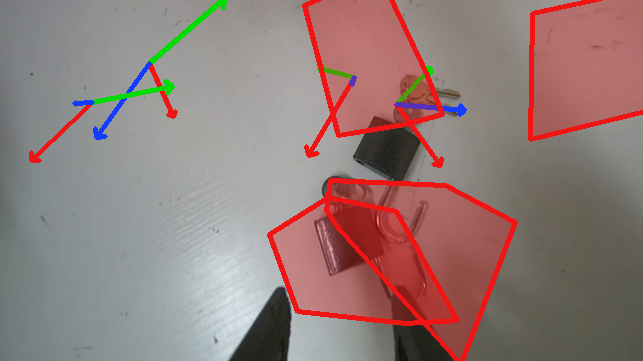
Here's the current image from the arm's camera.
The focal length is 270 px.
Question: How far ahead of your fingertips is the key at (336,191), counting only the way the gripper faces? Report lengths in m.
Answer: Approx. 0.068 m.

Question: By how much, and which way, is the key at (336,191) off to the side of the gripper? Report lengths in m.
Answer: Left by 0.001 m.

